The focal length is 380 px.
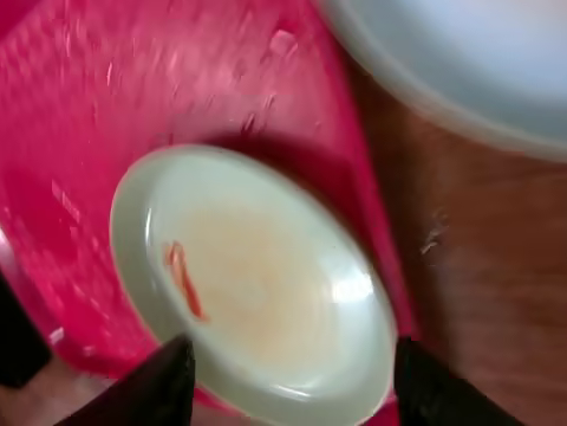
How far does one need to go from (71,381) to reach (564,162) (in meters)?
0.537

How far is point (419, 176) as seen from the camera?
15.0 centimetres

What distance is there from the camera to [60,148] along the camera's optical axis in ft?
0.876

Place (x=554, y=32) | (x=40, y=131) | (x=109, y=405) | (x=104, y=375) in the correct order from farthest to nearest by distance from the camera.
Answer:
(x=104, y=375)
(x=40, y=131)
(x=554, y=32)
(x=109, y=405)

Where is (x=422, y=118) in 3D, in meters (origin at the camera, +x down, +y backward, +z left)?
(-0.035, -0.140, -0.052)

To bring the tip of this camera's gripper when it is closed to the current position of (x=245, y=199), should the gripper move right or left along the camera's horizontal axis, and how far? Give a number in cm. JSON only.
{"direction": "left", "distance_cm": 2.2}

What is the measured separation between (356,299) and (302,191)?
0.206 feet

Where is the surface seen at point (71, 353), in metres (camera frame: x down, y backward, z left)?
(0.150, -0.414, 0.227)

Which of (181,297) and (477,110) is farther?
(181,297)

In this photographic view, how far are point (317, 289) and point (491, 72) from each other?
0.128m

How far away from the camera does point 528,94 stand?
0.119 metres

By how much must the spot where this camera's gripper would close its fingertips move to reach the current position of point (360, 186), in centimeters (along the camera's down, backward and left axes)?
(-4.6, -6.9, -3.1)

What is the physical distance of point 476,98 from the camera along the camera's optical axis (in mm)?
129

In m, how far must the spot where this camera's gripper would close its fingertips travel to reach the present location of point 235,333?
0.167

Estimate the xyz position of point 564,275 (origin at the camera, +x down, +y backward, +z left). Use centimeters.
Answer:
(2.3, -13.9, -10.5)

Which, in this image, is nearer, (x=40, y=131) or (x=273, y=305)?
(x=273, y=305)

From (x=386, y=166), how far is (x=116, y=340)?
0.314 metres

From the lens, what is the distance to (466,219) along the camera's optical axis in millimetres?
148

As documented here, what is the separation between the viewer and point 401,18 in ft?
0.419

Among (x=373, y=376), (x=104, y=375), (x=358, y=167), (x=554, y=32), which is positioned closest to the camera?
(x=554, y=32)

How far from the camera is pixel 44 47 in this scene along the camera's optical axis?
230mm

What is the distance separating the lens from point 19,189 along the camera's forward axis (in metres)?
0.325

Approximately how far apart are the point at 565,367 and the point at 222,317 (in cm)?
18.5

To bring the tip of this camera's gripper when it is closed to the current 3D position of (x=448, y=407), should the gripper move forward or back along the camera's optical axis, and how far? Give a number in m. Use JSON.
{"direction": "back", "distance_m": 0.033}

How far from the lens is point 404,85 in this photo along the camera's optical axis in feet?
0.453

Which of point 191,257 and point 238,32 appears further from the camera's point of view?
point 191,257

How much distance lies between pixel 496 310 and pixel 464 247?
3.2 centimetres
